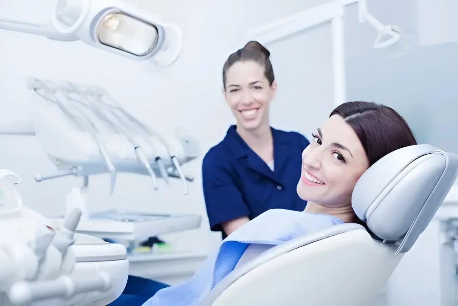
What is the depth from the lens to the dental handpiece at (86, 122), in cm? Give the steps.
Edge pixels: (101, 93), (155, 189)
Actual span across the view ≈ 36.7 cm
Apparent span = √((155 − 101)² + (189 − 93)²) = 110 px
Focal length ≈ 470 px
Depth = focal length × actual span ÷ apparent span = 470 × 36.7 ÷ 110 = 156.8 cm
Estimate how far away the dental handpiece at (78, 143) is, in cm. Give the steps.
Edge pixels: (31, 79), (111, 193)
Actual span across the view ≈ 44.2 cm
Apparent span = √((111 − 31)² + (193 − 79)²) = 139 px
Depth = focal length × actual span ÷ apparent span = 470 × 44.2 ÷ 139 = 149.5 cm
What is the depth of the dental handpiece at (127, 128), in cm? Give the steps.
Edge pixels: (84, 91), (181, 172)
Actual span across the view ≈ 41.8 cm
Apparent span = √((181 − 84)² + (172 − 91)²) = 126 px
Depth = focal length × actual span ÷ apparent span = 470 × 41.8 ÷ 126 = 155.9 cm
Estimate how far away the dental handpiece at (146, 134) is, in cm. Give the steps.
Edge pixels: (121, 107), (184, 193)
Actual span across the view ≈ 36.5 cm
Apparent span = √((184 − 121)² + (193 − 107)²) = 107 px
Depth = focal length × actual span ÷ apparent span = 470 × 36.5 ÷ 107 = 160.3 cm
